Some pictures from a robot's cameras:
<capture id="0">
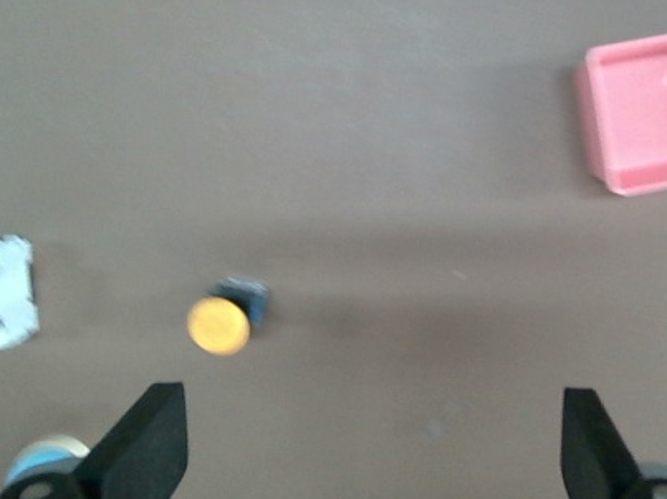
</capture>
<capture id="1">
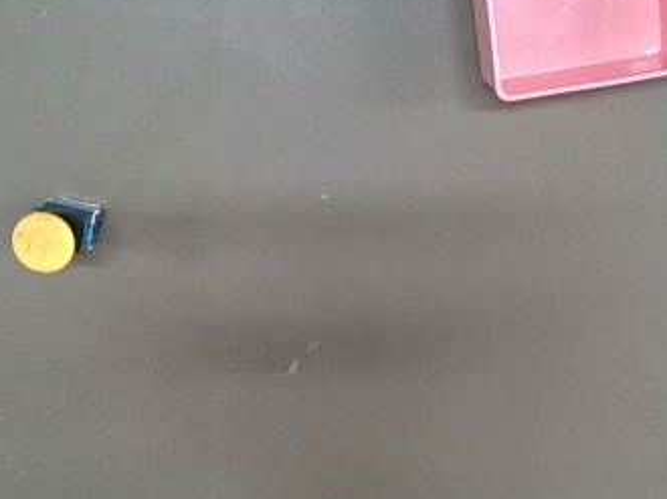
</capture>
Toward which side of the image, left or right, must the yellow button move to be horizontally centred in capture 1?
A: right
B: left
A: right

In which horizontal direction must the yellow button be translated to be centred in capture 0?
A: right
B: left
A: right

